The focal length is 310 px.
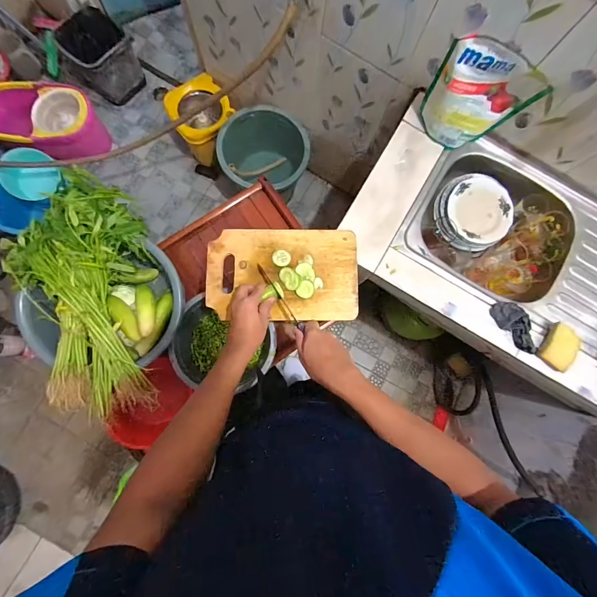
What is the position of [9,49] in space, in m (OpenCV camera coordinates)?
(-1.250, -1.077, 1.350)

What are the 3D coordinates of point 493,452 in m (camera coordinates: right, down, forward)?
(0.665, 0.525, 1.063)

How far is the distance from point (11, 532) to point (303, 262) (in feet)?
5.091

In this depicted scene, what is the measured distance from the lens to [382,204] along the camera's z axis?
77.0 centimetres

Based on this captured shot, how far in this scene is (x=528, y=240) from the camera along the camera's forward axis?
0.838 meters

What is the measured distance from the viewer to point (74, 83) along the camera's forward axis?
1382mm

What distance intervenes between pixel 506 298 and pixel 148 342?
85.8 centimetres

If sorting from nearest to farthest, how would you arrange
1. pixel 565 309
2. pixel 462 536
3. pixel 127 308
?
pixel 462 536 < pixel 127 308 < pixel 565 309

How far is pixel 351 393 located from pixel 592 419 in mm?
790

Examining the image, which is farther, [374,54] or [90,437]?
[90,437]

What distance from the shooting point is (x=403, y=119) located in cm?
82.3

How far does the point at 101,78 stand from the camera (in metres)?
1.406

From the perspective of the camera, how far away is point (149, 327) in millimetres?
652

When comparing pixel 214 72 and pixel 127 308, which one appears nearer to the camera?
pixel 127 308

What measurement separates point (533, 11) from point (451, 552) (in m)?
0.849

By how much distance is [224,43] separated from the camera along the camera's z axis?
1.036m

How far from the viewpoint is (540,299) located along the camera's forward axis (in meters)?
0.784

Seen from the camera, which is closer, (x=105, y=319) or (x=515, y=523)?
(x=515, y=523)

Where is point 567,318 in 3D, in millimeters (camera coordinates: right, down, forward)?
(665, 50, 773)

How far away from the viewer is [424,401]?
134.9cm

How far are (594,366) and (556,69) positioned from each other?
2.195ft

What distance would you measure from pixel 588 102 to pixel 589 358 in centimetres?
57.2

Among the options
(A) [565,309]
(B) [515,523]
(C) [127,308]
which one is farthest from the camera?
(A) [565,309]
